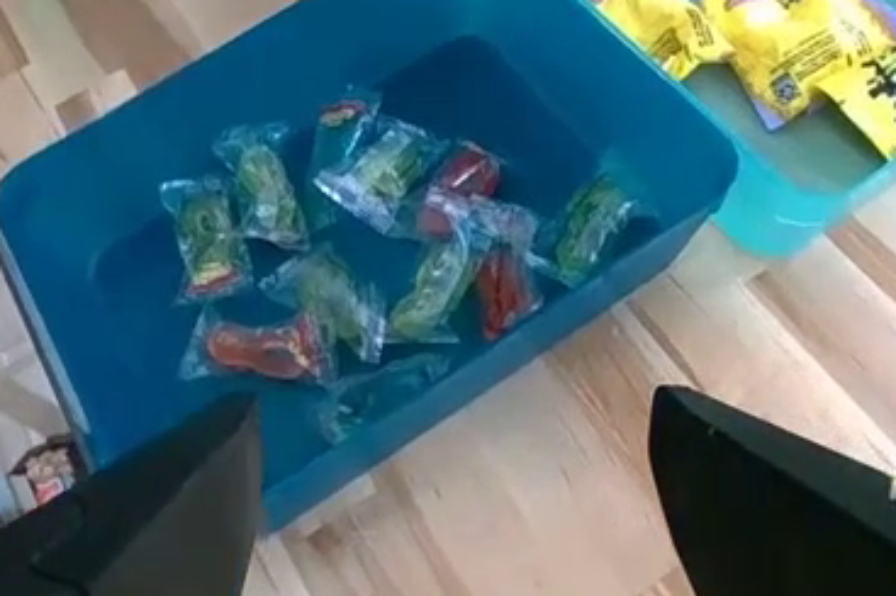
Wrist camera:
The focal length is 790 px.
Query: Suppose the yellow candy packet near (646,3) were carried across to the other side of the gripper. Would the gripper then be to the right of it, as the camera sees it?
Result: yes
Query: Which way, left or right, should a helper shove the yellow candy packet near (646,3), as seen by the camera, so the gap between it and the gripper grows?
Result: right
